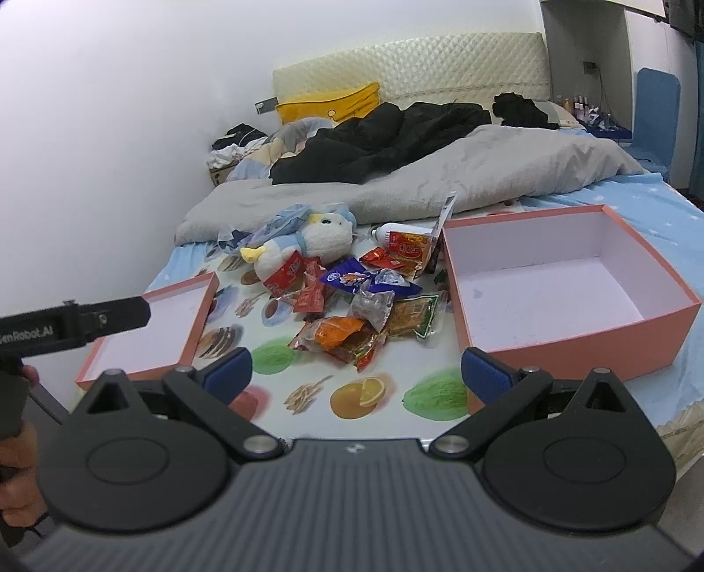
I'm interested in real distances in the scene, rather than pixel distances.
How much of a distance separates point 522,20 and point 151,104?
2305 millimetres

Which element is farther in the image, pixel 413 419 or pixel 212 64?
pixel 212 64

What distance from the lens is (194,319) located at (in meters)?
0.613

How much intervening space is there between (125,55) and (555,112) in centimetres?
226.6

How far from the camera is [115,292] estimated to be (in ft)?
3.782

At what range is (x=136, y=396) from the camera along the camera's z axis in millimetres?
66

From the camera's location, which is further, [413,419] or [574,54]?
[574,54]

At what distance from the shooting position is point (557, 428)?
2.16 inches

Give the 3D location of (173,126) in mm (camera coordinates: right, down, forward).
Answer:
(-1080, -862, 1548)

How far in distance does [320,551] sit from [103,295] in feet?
4.923

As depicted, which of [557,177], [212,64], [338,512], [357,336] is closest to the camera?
[338,512]

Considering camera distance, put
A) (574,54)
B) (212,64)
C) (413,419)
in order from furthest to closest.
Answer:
(212,64)
(574,54)
(413,419)

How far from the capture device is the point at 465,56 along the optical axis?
63.94 inches

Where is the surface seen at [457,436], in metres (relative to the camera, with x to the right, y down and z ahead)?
(0.021, 0.034, 0.060)

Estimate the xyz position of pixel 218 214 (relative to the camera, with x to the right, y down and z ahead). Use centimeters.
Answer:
(-45.2, -19.1, 98.1)

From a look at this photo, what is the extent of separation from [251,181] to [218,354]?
896mm

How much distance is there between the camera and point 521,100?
4.328 ft

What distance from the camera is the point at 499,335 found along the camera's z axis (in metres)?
0.456

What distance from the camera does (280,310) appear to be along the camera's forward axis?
63.7cm

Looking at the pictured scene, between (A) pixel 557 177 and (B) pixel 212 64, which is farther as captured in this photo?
(B) pixel 212 64

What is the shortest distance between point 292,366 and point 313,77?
1955 mm

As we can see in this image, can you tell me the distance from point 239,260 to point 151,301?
0.907ft

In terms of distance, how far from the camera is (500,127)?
943 millimetres
